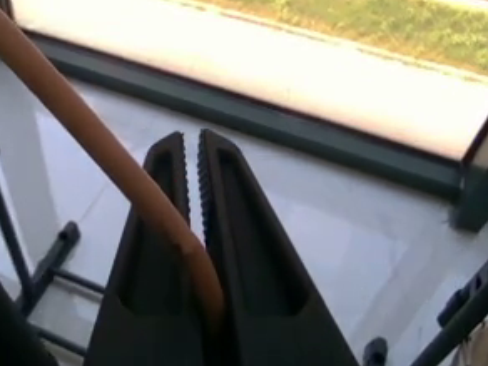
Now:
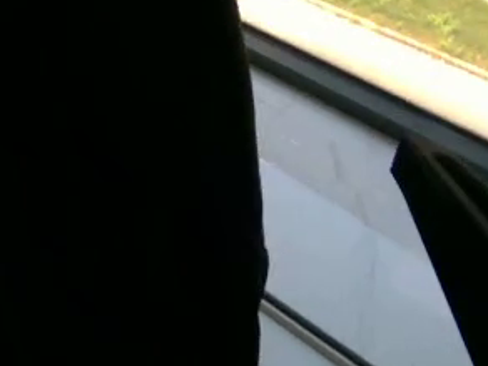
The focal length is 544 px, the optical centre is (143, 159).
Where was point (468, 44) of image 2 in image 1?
[302, 12]
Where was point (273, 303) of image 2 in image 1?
hidden
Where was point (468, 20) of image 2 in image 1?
out of view
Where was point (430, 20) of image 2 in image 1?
out of view
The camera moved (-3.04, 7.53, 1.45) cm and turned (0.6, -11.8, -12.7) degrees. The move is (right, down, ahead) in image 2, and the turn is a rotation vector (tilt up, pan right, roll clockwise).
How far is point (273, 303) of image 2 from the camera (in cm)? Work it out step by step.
Same point in image 1: hidden, so can't triangulate
Estimated depth ≈ 89.4 cm
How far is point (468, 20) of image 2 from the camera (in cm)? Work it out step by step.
Same point in image 1: out of view, so can't triangulate
Estimated depth ≈ 268.6 cm
